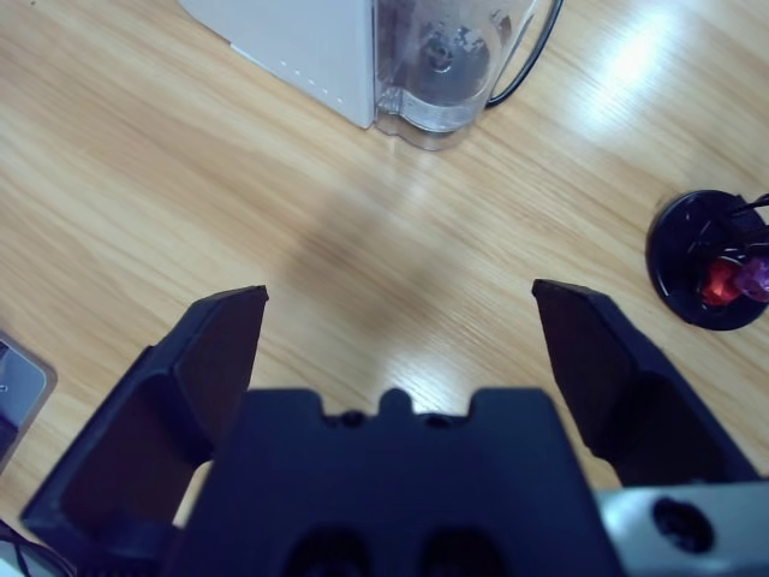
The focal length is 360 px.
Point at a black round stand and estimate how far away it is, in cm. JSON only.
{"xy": [698, 222], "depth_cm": 27.0}
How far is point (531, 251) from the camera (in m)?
0.27
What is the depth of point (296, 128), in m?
0.27
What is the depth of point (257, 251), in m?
0.26
